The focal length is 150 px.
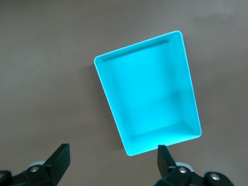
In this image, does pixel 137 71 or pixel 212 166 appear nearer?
pixel 137 71

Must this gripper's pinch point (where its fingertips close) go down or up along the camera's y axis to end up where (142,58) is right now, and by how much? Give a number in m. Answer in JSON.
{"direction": "up", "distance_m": 0.174}

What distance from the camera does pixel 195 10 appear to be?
467 millimetres

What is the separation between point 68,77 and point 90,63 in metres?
0.090

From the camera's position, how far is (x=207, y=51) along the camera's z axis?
0.495 m

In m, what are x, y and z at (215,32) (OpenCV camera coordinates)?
(0.295, -0.198, 0.482)

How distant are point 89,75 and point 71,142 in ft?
0.869

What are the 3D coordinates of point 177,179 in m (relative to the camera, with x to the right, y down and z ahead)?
(0.034, 0.055, 0.095)

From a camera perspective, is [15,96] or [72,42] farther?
[15,96]

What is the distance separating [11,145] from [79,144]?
0.262 meters

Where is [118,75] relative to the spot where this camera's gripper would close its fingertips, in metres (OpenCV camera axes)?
(-0.010, -0.120, 0.344)

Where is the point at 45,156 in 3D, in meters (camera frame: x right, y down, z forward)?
(-0.309, 0.243, 0.579)

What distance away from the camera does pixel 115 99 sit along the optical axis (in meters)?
0.521

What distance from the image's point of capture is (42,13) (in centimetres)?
46.6

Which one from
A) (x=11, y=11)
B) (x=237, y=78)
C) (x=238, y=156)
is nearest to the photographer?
(x=11, y=11)

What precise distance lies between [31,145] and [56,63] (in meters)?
0.331

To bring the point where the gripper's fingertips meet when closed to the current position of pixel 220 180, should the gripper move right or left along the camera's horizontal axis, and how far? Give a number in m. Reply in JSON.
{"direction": "right", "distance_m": 0.070}

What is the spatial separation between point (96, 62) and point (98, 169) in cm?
43.6

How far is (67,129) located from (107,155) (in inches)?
7.23

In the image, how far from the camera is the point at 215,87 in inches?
20.59

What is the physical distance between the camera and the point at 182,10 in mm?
467

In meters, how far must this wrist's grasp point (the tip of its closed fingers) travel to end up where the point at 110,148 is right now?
0.439

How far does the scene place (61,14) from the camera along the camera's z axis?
46.7 centimetres

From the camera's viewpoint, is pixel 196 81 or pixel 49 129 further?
pixel 49 129

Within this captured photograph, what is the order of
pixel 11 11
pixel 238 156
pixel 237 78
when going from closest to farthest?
pixel 11 11 → pixel 237 78 → pixel 238 156

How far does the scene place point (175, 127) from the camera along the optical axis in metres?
0.528

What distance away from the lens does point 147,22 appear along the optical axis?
18.65 inches
